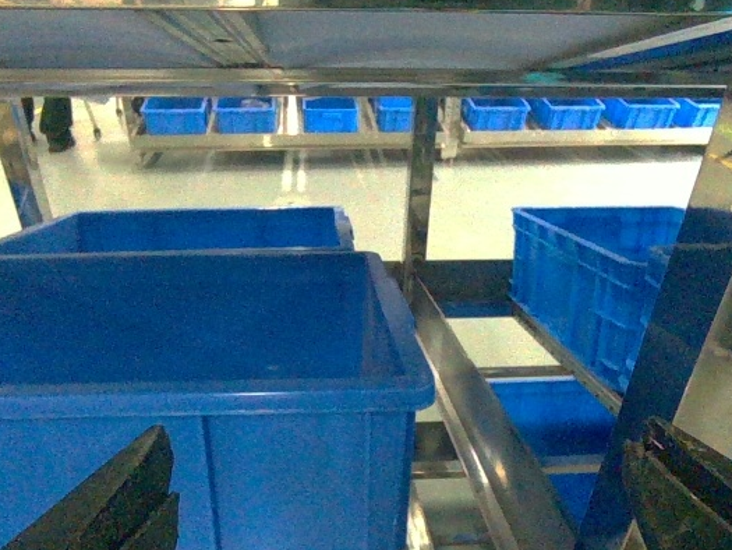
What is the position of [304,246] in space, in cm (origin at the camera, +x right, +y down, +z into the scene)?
(-10.1, -4.6, 92.7)

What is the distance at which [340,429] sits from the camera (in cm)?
33.3

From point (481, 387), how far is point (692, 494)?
0.523 meters

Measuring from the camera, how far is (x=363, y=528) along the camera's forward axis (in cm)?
36.2

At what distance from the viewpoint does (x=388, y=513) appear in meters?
0.361

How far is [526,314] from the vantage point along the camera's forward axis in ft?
3.127

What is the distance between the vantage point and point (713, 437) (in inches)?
10.42

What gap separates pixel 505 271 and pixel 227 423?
78.6 centimetres

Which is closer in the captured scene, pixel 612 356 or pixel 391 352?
pixel 391 352

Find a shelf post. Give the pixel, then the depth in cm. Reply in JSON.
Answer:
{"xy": [721, 307], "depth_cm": 22.4}

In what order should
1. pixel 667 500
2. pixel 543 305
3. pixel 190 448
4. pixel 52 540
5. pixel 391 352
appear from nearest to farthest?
1. pixel 52 540
2. pixel 667 500
3. pixel 190 448
4. pixel 391 352
5. pixel 543 305

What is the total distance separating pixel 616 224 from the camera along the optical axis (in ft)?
3.429

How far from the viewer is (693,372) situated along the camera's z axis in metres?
0.239

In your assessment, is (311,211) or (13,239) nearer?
(13,239)

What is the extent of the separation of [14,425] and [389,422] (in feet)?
0.719

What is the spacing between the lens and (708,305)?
0.228m

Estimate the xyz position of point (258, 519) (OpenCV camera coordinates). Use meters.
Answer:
(-0.070, 0.159, 0.356)

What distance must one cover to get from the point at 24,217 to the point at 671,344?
96.3 centimetres
